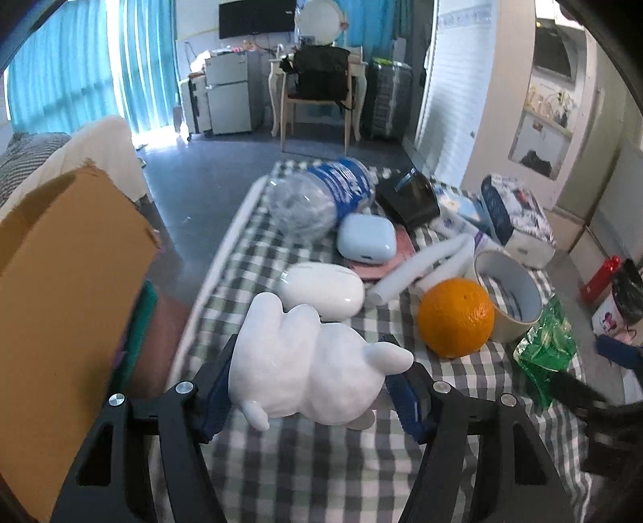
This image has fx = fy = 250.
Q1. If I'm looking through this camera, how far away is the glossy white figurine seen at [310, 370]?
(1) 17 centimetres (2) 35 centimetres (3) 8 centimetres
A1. (3)

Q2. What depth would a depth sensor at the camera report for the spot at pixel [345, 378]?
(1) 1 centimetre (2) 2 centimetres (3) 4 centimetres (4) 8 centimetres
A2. (4)

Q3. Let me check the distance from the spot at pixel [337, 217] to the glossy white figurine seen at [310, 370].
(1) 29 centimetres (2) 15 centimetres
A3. (2)

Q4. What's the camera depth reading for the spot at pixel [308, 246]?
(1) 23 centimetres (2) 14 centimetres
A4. (1)

